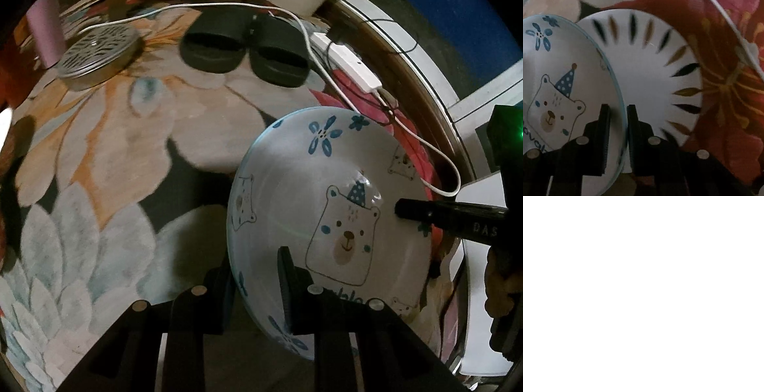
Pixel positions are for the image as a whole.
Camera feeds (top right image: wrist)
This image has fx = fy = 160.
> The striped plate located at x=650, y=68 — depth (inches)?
7.5 inches
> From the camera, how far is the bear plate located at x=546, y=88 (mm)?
141 millimeters
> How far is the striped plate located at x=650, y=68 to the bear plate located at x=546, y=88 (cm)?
12.1 centimeters
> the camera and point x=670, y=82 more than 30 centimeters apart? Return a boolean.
False
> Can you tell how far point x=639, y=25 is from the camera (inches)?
7.0 inches
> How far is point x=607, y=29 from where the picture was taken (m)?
0.184 meters
